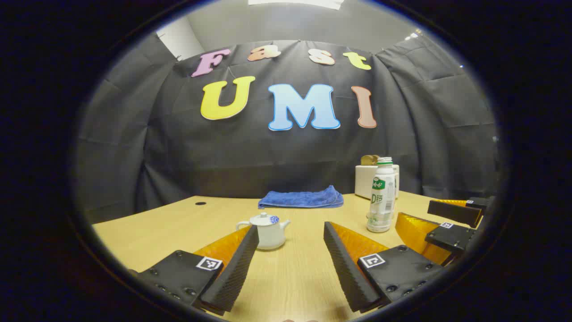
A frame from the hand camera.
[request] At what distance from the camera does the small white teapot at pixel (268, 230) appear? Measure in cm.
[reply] roughly 25.8 cm
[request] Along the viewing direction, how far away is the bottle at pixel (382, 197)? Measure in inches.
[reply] roughly 10.8 in
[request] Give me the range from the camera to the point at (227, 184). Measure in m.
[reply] roughly 0.715 m
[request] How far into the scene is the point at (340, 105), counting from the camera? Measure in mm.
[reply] roughly 700 mm
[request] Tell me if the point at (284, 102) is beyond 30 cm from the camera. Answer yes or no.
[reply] yes
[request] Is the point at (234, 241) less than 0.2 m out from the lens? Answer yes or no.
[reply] yes
